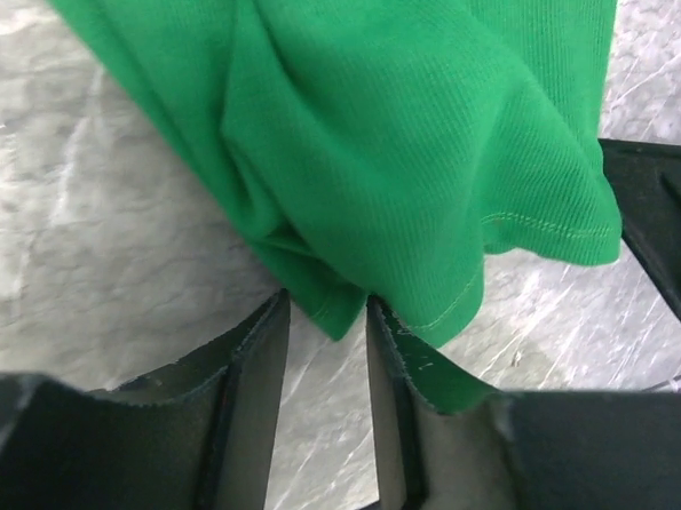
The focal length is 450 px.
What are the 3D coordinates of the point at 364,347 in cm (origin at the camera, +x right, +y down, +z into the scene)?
(1.0, 3.7, 18.2)

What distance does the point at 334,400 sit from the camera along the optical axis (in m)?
0.186

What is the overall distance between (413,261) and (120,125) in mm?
82

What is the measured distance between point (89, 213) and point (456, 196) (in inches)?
3.65

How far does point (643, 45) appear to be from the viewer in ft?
0.665

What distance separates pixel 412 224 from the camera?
11.4 cm

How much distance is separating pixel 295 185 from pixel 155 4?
5.0cm

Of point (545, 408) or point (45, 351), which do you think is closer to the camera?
point (545, 408)

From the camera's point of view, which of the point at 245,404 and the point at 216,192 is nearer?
the point at 245,404

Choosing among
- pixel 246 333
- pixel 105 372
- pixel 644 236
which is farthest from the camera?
pixel 644 236

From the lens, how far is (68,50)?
9.7cm

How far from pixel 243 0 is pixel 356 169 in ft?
0.152

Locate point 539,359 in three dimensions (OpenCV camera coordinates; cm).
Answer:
(11.9, 6.3, 26.6)

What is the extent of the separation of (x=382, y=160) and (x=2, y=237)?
91 millimetres

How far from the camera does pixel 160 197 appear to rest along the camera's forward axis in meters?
0.119

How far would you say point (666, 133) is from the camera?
0.243 metres

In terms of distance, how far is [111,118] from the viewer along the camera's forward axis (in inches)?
4.19

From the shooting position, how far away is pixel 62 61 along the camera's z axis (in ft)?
0.320

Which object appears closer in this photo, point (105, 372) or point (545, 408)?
point (545, 408)

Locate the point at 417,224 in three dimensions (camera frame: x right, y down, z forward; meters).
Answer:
(0.020, -0.008, 0.114)

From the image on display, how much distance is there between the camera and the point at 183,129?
0.361ft

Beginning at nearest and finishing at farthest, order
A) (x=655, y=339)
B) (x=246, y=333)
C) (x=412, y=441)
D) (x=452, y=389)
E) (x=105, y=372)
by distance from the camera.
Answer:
(x=412, y=441), (x=452, y=389), (x=246, y=333), (x=105, y=372), (x=655, y=339)

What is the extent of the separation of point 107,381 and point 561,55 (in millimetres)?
180
